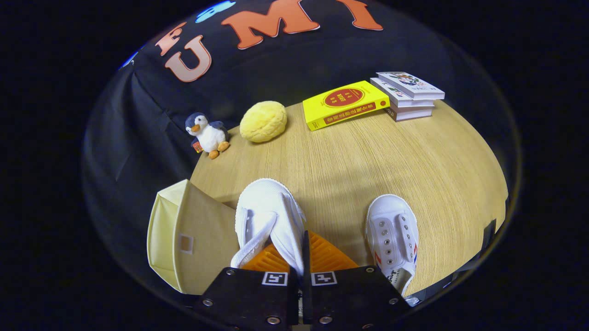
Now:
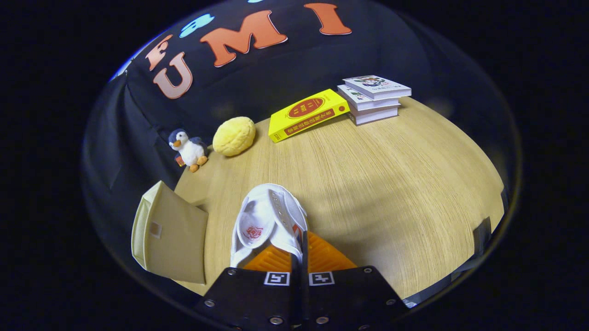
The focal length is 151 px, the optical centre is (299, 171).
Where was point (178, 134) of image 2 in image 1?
[197, 118]
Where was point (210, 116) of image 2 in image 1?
[232, 98]
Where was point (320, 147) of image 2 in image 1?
[363, 140]
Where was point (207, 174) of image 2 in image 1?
[230, 161]
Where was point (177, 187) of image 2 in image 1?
[194, 176]
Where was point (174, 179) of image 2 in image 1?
[189, 166]
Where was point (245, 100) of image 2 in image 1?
[272, 84]
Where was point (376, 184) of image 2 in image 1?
[420, 182]
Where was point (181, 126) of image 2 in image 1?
[197, 109]
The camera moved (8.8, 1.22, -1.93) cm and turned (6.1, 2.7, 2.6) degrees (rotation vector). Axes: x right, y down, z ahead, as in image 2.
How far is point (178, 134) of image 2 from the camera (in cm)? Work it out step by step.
Same point in image 1: (197, 118)
Lens distortion: too large to triangulate
Depth ~ 46.6 cm
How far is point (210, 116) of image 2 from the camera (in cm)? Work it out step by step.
Same point in image 1: (232, 98)
Lens distortion: too large to triangulate
Depth ~ 64.7 cm
